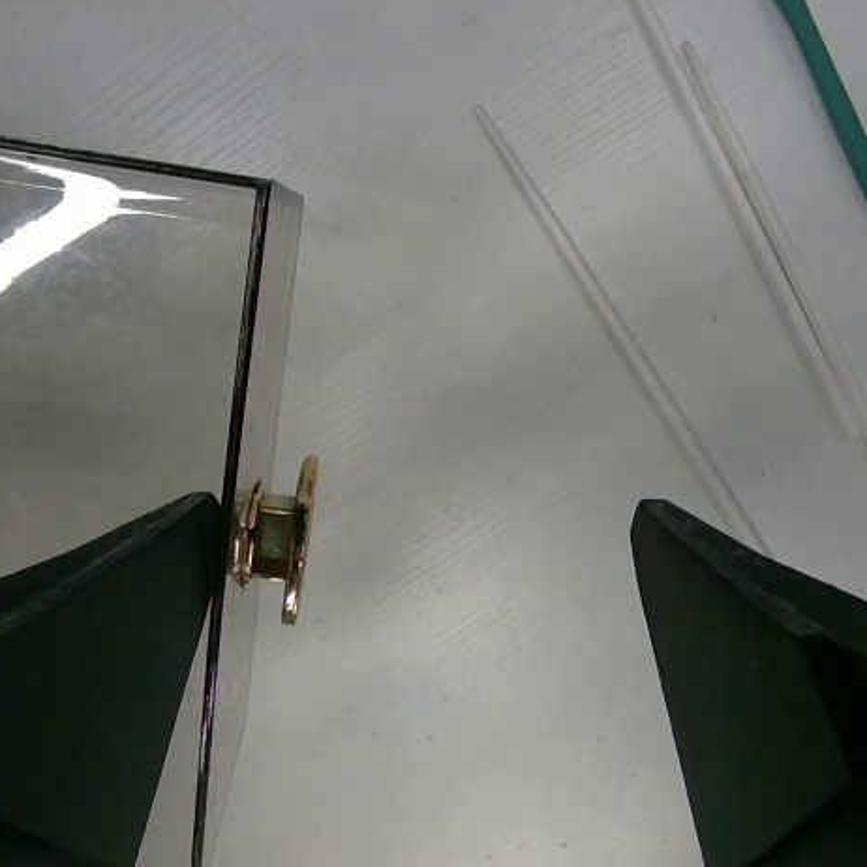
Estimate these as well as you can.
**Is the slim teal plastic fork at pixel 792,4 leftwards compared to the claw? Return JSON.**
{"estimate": false}

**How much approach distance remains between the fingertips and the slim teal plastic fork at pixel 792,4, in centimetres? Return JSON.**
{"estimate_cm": 19.1}

